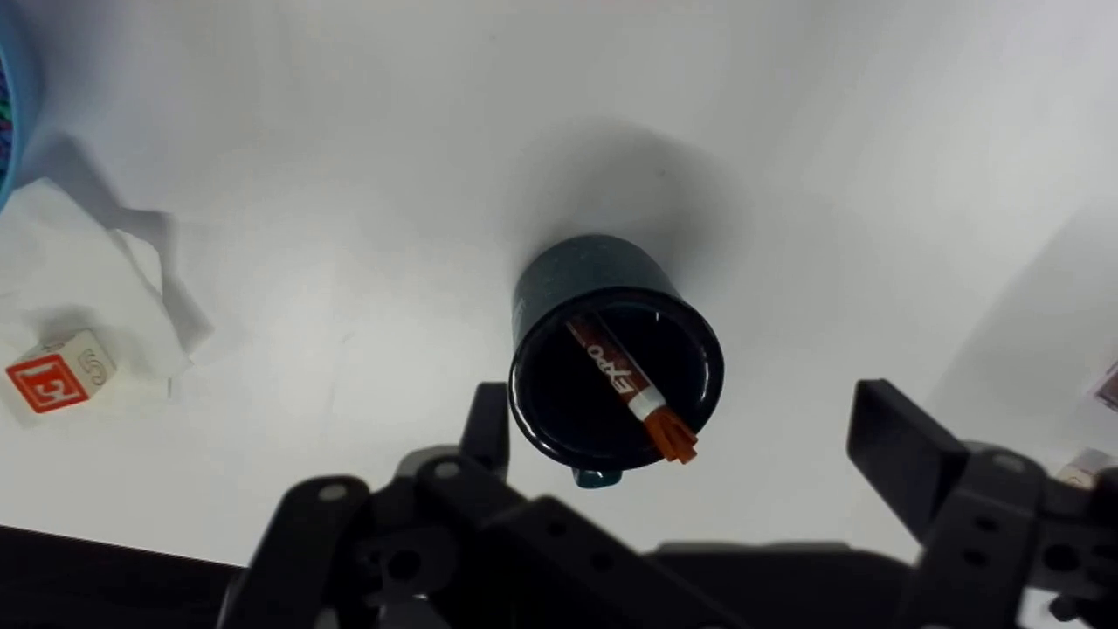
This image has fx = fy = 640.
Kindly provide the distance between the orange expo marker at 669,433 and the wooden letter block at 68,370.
12.2 inches
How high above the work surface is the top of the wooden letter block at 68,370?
1.4 inches
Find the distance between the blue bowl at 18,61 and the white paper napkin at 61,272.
4.5 inches
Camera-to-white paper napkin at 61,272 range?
13.1 inches
